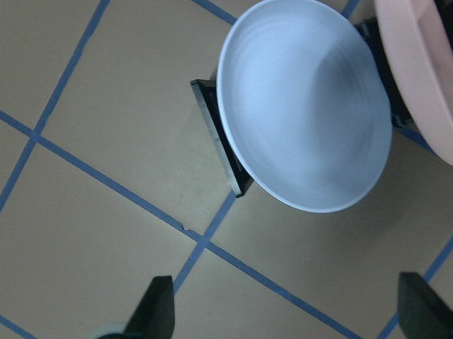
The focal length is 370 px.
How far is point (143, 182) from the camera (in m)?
0.421
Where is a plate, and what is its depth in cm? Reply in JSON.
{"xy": [304, 104], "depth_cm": 36.2}
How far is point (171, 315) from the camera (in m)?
0.142
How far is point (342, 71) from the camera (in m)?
0.359
